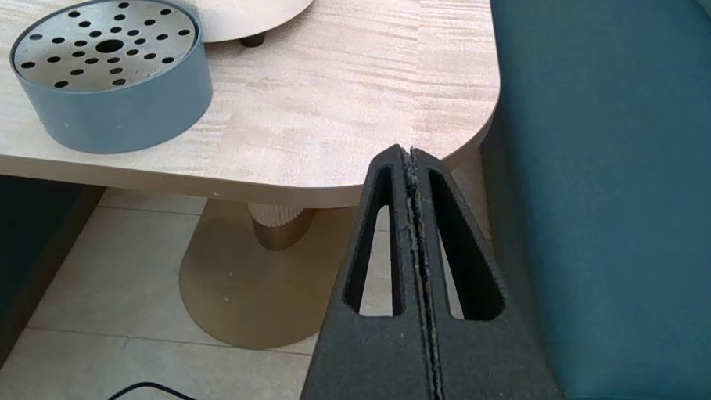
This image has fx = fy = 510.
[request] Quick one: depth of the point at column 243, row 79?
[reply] 0.390 meters
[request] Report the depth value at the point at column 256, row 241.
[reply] 1.169 meters
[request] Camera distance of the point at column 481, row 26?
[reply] 0.457 meters
